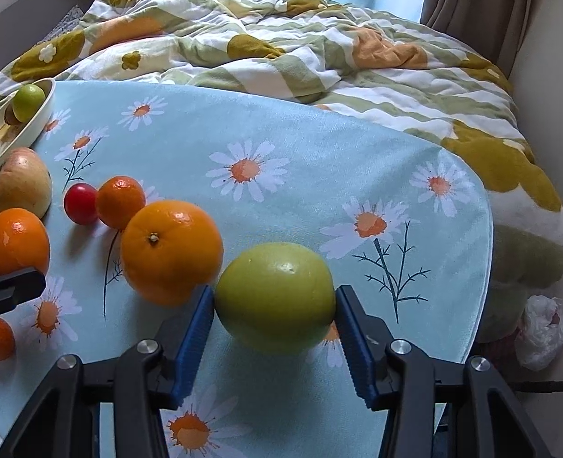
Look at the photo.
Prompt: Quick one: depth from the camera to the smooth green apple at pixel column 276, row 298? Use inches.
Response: The camera is separated from the smooth green apple at pixel column 276, row 298 by 4.0 in.

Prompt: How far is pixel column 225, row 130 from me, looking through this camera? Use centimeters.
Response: Looking through the camera, pixel column 225, row 130 is about 22.9 cm away.

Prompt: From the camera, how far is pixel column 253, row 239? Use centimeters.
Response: Pixel column 253, row 239 is at a depth of 18.0 cm.

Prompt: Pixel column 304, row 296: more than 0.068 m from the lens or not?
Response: Yes

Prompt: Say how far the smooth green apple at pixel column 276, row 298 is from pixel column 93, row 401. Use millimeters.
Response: The direct distance between the smooth green apple at pixel column 276, row 298 and pixel column 93, row 401 works out to 75 mm.

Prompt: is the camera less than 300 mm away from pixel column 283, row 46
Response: No

